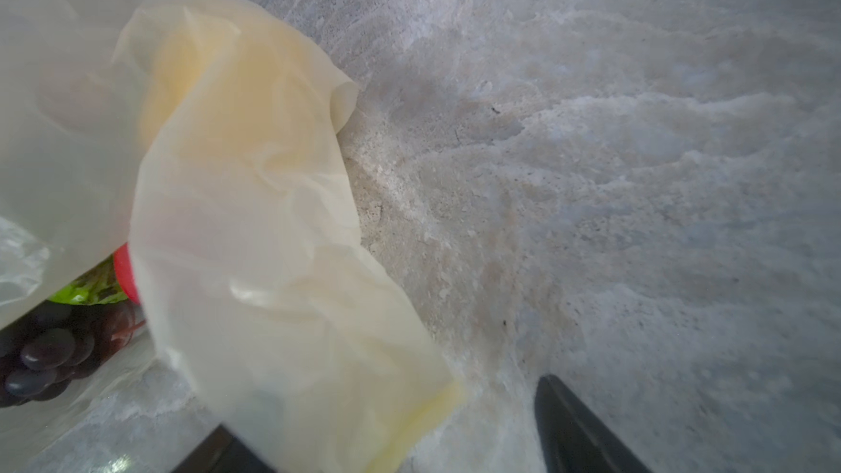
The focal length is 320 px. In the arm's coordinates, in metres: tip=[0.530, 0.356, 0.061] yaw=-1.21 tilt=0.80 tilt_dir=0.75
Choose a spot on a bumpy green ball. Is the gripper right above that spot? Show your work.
Bumpy green ball: pixel (87, 288)
Going straight down, the gripper lands at: (453, 369)
Gap right in the picture ≈ -0.190 m
Gap up in the picture ≈ 0.030 m
Picture right, in the arm's axes = (cos(yaw), sin(yaw)) = (cos(-1.21), sin(-1.21)) = (0.353, -0.936)
Picture up, in the arm's axes = (-sin(yaw), cos(yaw)) = (0.936, 0.353)
Move = gap right × picture right + gap up × picture up = -0.190 × (0.353, -0.936) + 0.030 × (0.936, 0.353) = (-0.039, 0.188) m
New position = tip + move = (0.530, 0.356) + (-0.039, 0.188) = (0.491, 0.544) m
Length of the move = √((-0.039)² + 0.188²) = 0.192 m
Lined up (within 0.02 m)? 0.192 ≥ 0.02, so no
